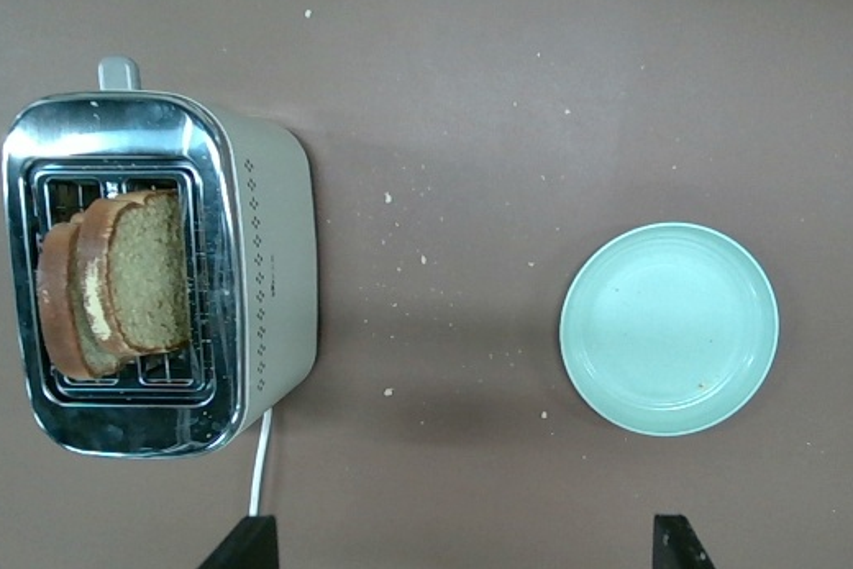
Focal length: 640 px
the toaster at (81,148) alignment move from the gripper's centerline (cm) ... 26.5 to the left and 13.0 up
gripper translation to the bread slice at (132,246) (cm) ... 22.2 to the left, 6.7 up and 23.3 forward
TCP to the toaster at (81,148) along tool axis (cm) ... 25.3
